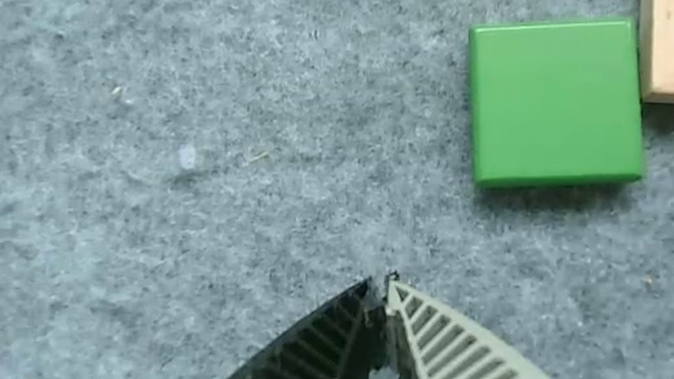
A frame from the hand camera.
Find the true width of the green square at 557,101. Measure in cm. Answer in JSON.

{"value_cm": 3.5}

